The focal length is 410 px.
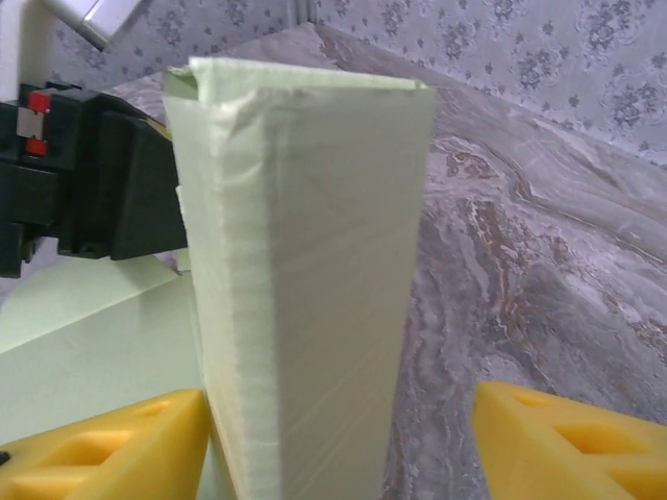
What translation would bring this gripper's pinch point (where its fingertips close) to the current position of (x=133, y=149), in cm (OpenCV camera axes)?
(-8.1, -7.6, 6.7)

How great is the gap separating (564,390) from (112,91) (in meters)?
0.60

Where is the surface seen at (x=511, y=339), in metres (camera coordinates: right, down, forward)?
(0.124, 0.062, 0.285)

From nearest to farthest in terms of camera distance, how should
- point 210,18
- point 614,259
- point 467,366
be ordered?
point 467,366 → point 614,259 → point 210,18

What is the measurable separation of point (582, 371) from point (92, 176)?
30.2cm

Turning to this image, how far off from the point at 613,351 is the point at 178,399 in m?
0.30

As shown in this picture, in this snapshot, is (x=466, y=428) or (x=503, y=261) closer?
(x=466, y=428)

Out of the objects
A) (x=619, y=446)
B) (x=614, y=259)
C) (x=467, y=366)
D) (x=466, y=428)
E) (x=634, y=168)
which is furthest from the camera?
(x=634, y=168)

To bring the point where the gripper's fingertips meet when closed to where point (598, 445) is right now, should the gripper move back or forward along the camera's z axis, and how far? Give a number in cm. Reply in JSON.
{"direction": "back", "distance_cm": 2.3}

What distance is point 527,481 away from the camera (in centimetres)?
6.8

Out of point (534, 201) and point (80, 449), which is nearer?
point (80, 449)

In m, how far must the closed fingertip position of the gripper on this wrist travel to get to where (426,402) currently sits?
0.18

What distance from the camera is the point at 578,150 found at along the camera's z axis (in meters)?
0.43

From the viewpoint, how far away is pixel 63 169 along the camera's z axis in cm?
14.1

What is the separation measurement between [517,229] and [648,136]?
0.22m

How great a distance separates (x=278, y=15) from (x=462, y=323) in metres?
0.65

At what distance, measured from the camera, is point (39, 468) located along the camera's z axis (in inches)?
2.38

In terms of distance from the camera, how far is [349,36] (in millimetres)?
659

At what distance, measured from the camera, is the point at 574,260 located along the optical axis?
13.03 inches

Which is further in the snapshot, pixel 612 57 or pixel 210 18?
pixel 210 18

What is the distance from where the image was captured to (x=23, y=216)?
13.7cm

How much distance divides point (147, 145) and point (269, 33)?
0.65m

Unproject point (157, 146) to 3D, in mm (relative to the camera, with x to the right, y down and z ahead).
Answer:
(-72, -42, 164)

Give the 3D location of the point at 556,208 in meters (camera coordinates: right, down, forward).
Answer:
(0.203, -0.038, 0.372)

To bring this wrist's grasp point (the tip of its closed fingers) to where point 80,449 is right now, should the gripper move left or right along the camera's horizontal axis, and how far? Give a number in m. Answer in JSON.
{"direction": "left", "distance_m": 0.046}

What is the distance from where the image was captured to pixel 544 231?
0.35 meters

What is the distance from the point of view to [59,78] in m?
0.53
